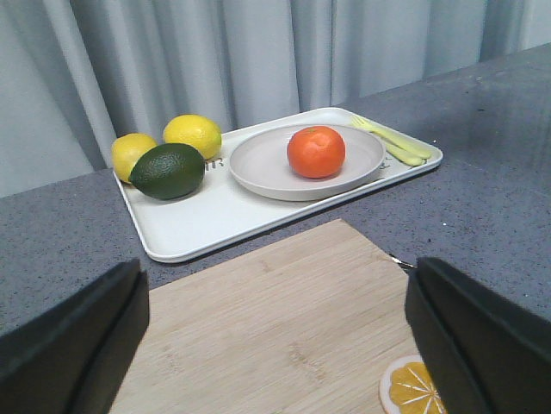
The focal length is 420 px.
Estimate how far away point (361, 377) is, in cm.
26.6
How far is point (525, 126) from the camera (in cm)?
61.3
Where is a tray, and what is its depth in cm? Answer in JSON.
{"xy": [178, 230], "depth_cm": 45.1}
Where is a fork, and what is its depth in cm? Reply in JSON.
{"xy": [411, 154], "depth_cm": 54.4}
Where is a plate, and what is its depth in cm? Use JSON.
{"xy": [259, 164], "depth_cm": 57.9}
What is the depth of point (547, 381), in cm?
6.3
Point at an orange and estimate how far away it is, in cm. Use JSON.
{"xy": [316, 148], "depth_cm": 48.5}
